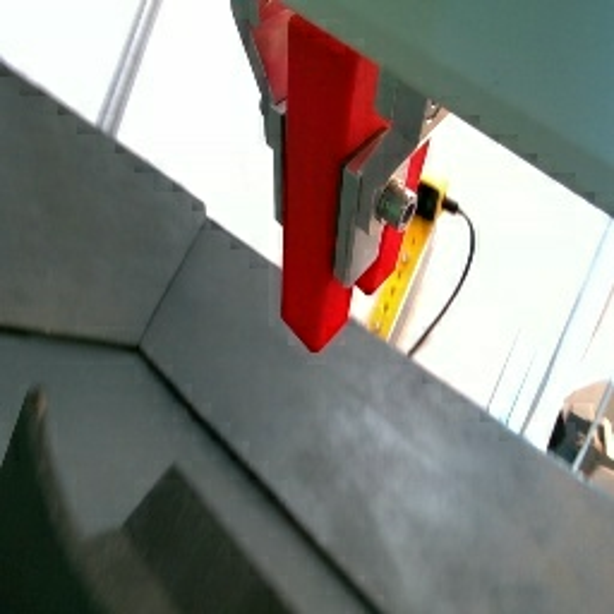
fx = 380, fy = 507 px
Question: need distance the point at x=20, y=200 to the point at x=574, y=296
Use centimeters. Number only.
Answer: 59.9

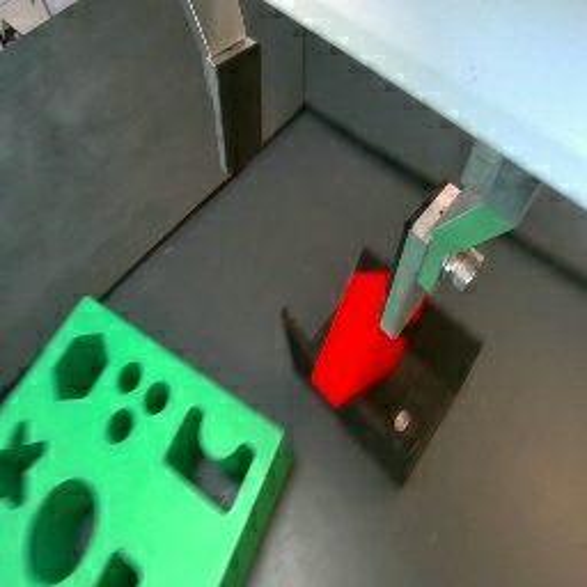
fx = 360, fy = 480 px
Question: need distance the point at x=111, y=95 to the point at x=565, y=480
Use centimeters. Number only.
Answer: 50.9

